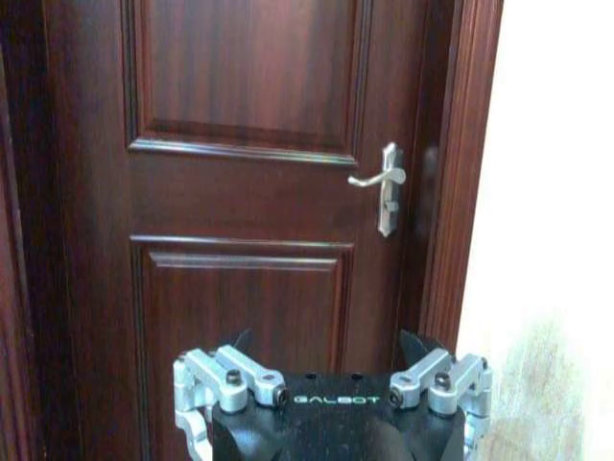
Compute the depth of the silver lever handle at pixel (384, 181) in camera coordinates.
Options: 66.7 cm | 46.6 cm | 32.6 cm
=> 66.7 cm
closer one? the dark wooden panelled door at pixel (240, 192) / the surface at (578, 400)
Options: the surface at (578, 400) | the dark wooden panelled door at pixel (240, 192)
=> the dark wooden panelled door at pixel (240, 192)
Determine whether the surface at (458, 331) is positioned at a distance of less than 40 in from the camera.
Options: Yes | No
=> Yes
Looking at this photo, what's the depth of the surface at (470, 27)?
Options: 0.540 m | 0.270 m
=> 0.540 m
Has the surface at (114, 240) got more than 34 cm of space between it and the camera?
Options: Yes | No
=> Yes
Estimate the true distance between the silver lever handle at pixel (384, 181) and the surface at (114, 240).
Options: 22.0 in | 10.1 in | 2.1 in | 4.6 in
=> 22.0 in
